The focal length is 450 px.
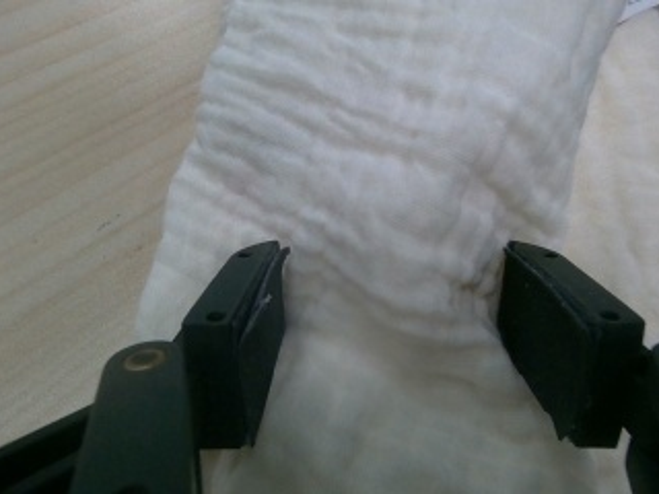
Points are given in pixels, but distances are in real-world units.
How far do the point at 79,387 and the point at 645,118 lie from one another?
6.53 inches

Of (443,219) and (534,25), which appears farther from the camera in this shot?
(534,25)

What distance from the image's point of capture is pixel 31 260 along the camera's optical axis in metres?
0.11

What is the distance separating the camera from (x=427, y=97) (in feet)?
0.38

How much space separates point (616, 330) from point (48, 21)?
169 millimetres

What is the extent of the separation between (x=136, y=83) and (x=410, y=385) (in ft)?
0.37

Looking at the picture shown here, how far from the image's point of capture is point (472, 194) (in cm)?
10.8

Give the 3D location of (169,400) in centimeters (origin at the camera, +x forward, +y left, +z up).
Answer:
(6.1, 2.2, -2.1)

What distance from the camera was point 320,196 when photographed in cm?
10.3

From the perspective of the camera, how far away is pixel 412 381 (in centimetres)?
9.1

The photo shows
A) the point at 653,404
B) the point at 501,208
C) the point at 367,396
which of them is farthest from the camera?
the point at 501,208

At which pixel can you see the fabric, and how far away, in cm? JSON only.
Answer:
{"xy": [398, 206], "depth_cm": 9.9}

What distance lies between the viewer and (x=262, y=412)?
80 mm

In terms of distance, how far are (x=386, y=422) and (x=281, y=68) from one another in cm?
9.1

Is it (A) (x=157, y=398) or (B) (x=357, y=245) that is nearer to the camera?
(A) (x=157, y=398)

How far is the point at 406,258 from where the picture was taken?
3.75 inches

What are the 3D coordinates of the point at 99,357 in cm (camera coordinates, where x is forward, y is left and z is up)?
(10.6, 5.3, -2.6)

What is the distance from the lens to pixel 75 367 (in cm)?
10.5
